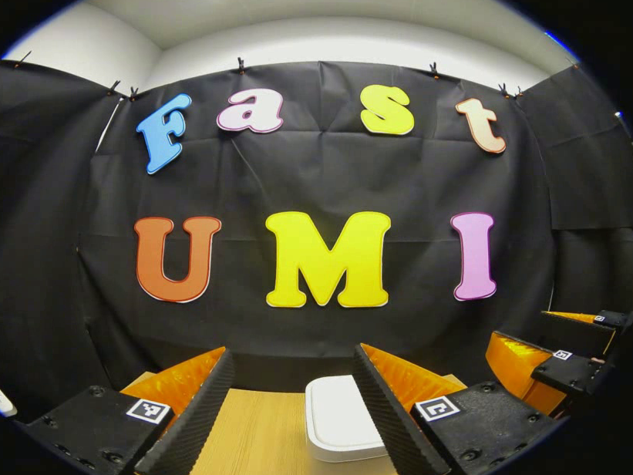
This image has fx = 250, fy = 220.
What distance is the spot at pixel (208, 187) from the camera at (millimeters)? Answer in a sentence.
The range from the camera to the spot at pixel (208, 187) is 648 mm.
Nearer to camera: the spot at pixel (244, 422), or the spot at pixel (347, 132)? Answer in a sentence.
Measured from the camera, the closer of the spot at pixel (244, 422) and the spot at pixel (347, 132) is the spot at pixel (244, 422).
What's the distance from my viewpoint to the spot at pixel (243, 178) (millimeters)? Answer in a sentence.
The estimated depth of the spot at pixel (243, 178) from the camera is 658 mm.
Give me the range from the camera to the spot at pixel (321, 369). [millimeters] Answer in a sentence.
Seen from the camera, the spot at pixel (321, 369) lies at a depth of 591 mm.
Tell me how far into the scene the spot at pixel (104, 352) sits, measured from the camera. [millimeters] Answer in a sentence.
From the viewpoint of this photo, the spot at pixel (104, 352) is 505 mm away.
